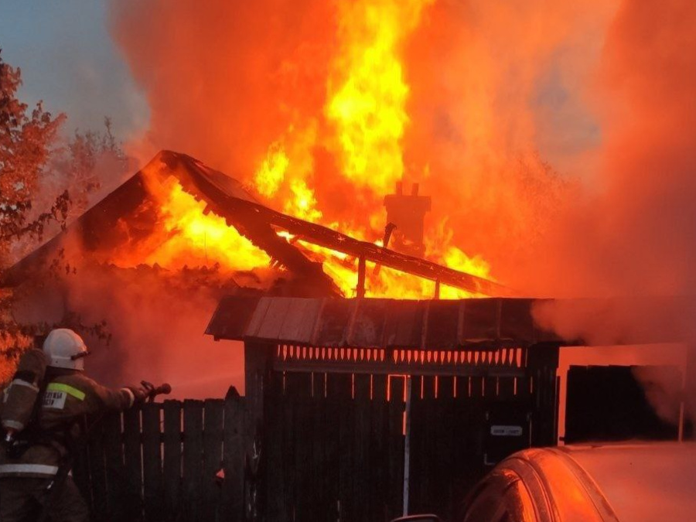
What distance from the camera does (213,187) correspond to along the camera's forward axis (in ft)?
31.1

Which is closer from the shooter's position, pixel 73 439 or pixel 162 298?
pixel 73 439

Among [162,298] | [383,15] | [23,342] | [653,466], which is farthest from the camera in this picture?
[383,15]

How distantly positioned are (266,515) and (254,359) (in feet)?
4.23

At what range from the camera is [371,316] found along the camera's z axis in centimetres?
492

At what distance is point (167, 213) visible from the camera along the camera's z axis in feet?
35.3

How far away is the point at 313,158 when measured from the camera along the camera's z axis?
14.6m

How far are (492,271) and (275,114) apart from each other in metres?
6.43

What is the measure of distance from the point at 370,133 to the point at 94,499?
1079 cm

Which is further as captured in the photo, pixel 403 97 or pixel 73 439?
pixel 403 97

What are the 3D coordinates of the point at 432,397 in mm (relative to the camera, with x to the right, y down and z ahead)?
(678, 1097, 5114)

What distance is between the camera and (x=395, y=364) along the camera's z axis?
5151mm

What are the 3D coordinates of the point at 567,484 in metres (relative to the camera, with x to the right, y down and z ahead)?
(0.77, 0.78, 2.24)

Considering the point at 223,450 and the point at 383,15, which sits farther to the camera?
the point at 383,15

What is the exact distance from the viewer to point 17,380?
15.8 ft

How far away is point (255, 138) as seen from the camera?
1595cm

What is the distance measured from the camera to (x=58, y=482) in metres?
4.83

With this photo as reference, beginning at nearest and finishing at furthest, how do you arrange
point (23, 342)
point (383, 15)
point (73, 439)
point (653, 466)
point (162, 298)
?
1. point (653, 466)
2. point (73, 439)
3. point (23, 342)
4. point (162, 298)
5. point (383, 15)

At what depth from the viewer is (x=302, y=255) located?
944 centimetres

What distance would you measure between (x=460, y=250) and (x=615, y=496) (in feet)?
47.7

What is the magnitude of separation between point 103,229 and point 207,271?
1.87 meters

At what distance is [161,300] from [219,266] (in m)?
1.04

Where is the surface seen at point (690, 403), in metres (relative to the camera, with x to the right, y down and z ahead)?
(2.63, 1.09, 4.91)
